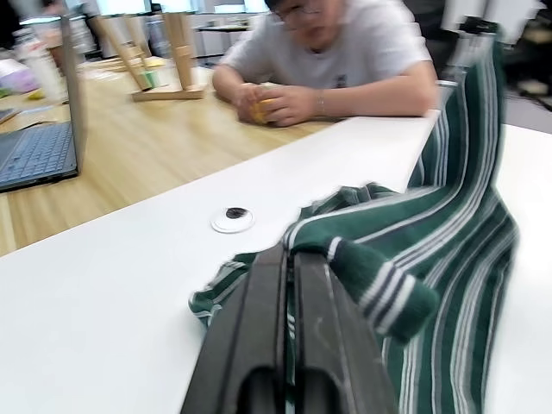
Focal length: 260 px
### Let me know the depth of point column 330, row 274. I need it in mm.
74 millimeters

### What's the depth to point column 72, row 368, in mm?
202 millimeters

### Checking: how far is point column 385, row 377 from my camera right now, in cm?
5.4 centimeters

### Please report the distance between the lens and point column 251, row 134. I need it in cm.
57.4 centimeters

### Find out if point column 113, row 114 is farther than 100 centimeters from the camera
No

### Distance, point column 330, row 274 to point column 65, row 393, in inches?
9.2 inches

